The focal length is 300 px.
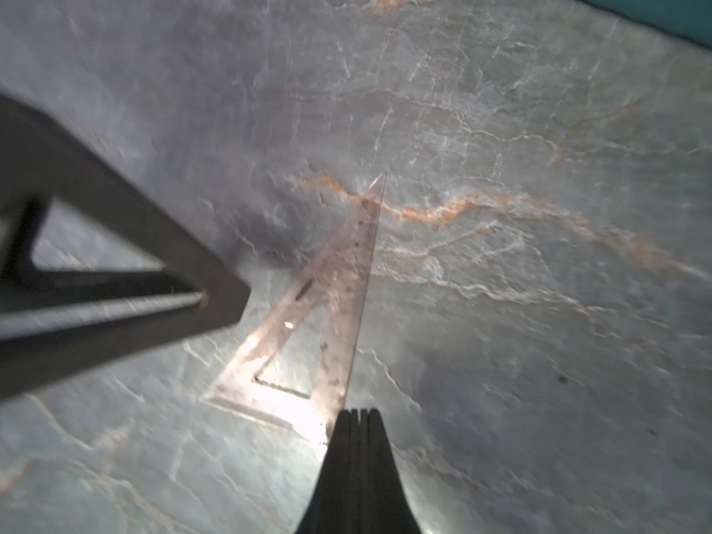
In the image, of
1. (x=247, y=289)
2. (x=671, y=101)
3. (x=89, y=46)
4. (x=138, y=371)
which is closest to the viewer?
(x=247, y=289)

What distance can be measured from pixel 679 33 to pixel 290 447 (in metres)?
0.234

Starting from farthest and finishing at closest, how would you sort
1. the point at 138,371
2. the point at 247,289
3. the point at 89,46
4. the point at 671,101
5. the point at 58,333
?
the point at 89,46
the point at 138,371
the point at 671,101
the point at 247,289
the point at 58,333

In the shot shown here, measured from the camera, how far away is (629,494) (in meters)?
0.113

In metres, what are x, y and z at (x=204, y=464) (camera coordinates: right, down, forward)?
(-0.072, 0.087, 0.143)

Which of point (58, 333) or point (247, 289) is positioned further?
point (247, 289)

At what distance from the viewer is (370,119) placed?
15.1 centimetres

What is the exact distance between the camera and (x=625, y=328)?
0.120m

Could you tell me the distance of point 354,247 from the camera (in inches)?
5.66

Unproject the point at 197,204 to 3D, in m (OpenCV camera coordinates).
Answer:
(-0.087, -0.032, 0.162)

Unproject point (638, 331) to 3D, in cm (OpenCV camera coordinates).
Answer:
(11.1, 2.3, 11.9)

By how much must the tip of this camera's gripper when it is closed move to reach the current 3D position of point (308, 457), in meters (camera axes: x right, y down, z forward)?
(-0.020, 0.030, 0.038)

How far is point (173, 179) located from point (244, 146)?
1.78 inches

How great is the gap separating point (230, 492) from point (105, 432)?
0.075 metres

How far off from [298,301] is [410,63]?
12.5 cm

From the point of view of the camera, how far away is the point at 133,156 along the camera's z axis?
0.175 meters

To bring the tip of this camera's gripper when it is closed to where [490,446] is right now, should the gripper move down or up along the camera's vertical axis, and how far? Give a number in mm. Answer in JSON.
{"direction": "down", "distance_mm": 19}

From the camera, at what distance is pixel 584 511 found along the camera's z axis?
0.115 m

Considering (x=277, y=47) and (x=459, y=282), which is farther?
(x=277, y=47)

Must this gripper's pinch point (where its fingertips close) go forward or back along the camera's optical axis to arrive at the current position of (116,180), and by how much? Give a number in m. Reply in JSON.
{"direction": "back", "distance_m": 0.027}

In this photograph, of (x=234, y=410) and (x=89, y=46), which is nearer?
(x=234, y=410)

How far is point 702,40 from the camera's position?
120 mm

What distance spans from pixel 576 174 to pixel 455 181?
0.165 ft

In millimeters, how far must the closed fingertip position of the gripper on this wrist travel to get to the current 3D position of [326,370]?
44

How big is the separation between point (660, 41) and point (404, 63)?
0.366ft

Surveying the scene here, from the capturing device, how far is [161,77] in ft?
0.588

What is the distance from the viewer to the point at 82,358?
2.95 inches
